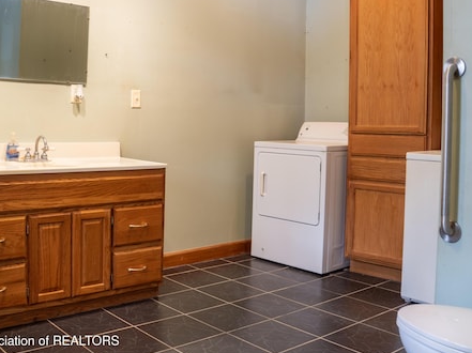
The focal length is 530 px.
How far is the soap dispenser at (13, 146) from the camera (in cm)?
297.7
